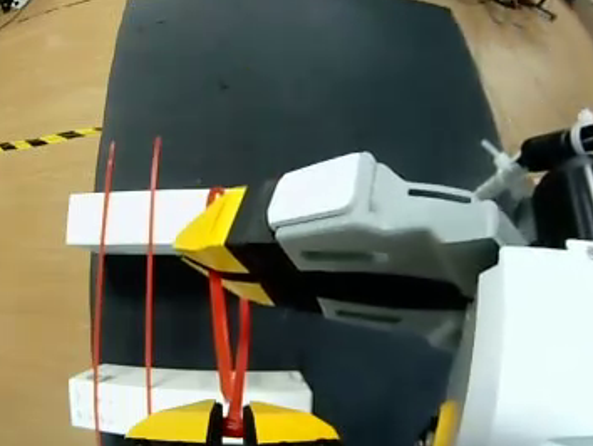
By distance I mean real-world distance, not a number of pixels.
Input: Quick check: how far is the point at (128, 383) from the point at (352, 7)? No need to be exact.
Output: 726 mm
Input: Quick check: how far is the point at (165, 51) from the point at (319, 71)? No need to be exact.
Output: 266 mm
Input: Quick check: how far is the point at (335, 57) from the point at (327, 158)? No need to be exact.
Output: 195 mm
Input: Find the depth of the point at (327, 158). No need to be exact.
Output: 524 mm
Input: Which object, the point at (319, 71) or the point at (128, 383), has more distance to the camera?
Output: The point at (319, 71)
